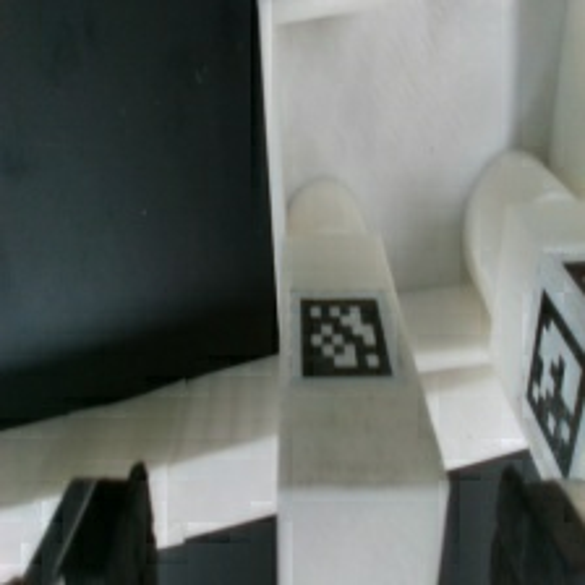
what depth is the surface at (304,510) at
0.075 m
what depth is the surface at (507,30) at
0.139 m
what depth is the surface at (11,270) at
0.161 m
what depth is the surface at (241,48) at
0.141 m
